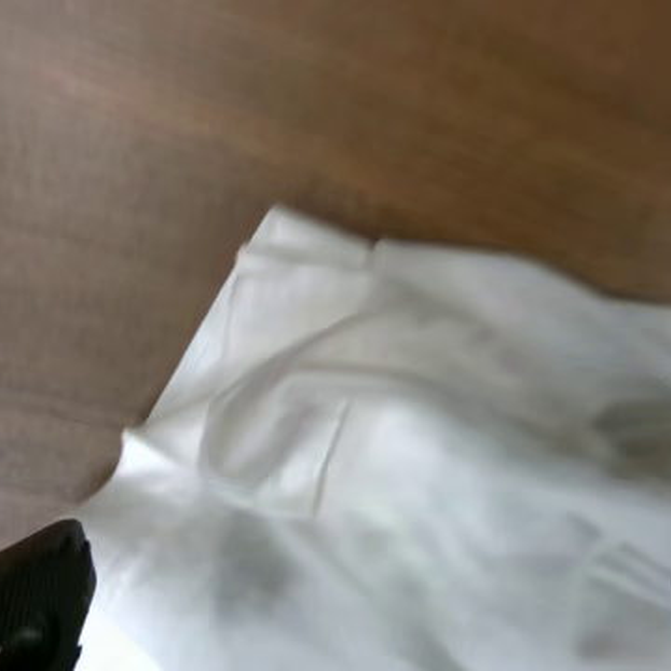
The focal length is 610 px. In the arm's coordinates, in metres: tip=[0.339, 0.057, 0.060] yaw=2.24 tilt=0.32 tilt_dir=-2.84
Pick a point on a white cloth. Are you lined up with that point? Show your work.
White cloth: pixel (431, 453)
Spot straight below the gripper: (354, 419)
Error right in the image: about 0.021 m
Error up in the image: about -0.010 m
Image right, in the arm's axes = (cos(yaw), sin(yaw)) = (cos(2.24), sin(2.24)) = (-0.620, 0.784)
Image up, in the arm's axes = (-sin(yaw), cos(yaw)) = (-0.784, -0.620)
Move = error right * image right + error up * image up = 0.021 * (-0.620, 0.784) + (-0.010) * (-0.784, -0.620) = (-0.005, 0.023) m
Goal = tip + move = (0.339, 0.057) + (-0.005, 0.023) = (0.334, 0.080) m
Length of the move = sqrt((-0.005)^2 + 0.023^2) = 0.024 m
Lined up (within 0.02 m)? 0.024 >= 0.02, so no
